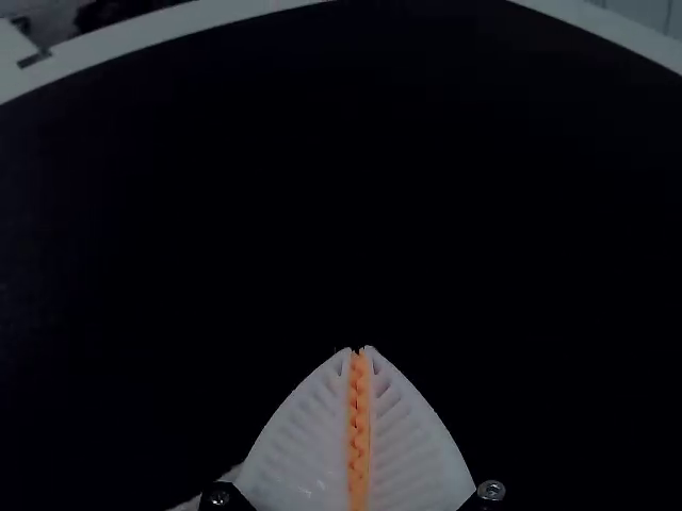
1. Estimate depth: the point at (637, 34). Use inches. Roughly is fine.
Around 28 inches.
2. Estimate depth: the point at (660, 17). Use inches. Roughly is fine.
Around 106 inches.
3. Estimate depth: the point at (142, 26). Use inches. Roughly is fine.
Around 24 inches.
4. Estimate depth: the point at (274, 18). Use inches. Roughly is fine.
Around 24 inches.
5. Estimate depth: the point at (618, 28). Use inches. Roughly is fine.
Around 28 inches.
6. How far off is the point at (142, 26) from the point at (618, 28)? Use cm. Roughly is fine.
Estimated: 66 centimetres.
